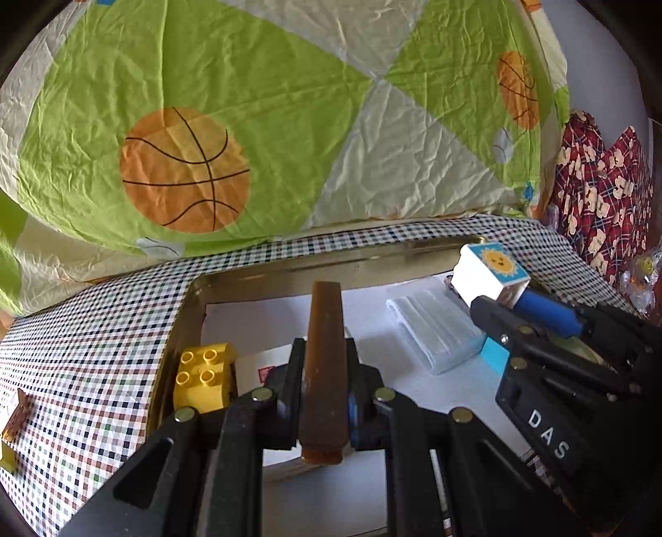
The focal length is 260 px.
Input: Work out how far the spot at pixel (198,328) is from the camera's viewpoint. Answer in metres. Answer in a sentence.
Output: The camera is separated from the spot at pixel (198,328) by 0.192 m.
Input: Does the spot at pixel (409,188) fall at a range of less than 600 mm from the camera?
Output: Yes
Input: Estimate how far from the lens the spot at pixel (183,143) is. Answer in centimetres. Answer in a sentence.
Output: The camera sees the spot at pixel (183,143) at a depth of 21.1 cm.
